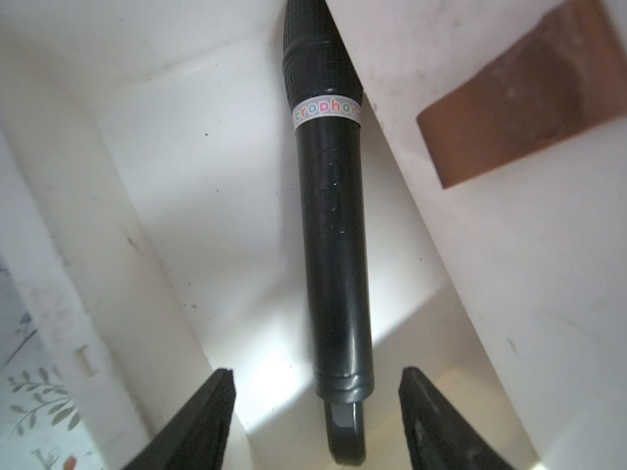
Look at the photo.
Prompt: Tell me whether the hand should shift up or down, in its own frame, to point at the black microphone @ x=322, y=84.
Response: up

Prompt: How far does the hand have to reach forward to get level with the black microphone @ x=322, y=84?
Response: 8.2 centimetres

